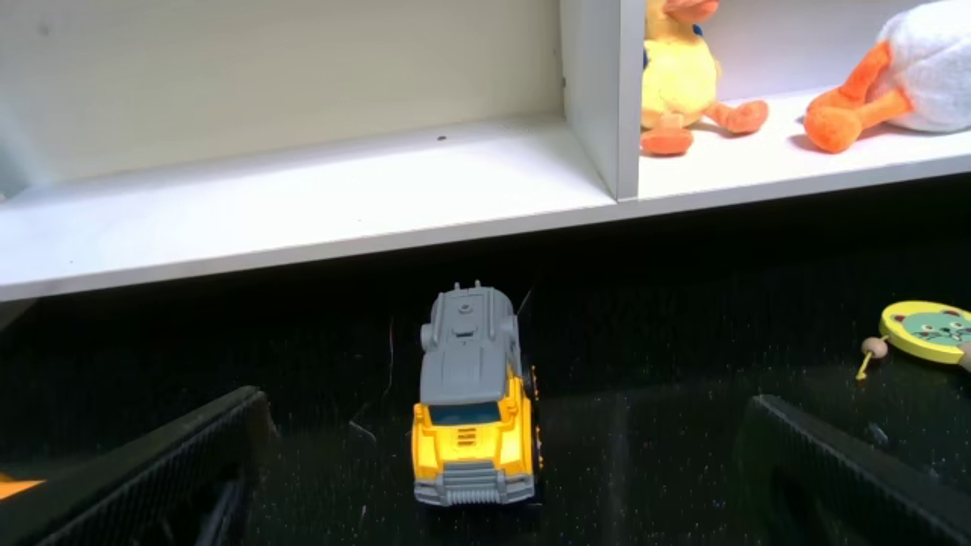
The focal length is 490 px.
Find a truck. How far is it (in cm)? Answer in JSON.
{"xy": [477, 461], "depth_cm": 21.4}
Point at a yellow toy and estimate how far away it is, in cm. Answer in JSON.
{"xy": [926, 328], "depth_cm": 29.4}
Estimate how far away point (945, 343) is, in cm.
28.0
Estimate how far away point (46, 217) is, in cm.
40.1
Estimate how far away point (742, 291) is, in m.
0.362
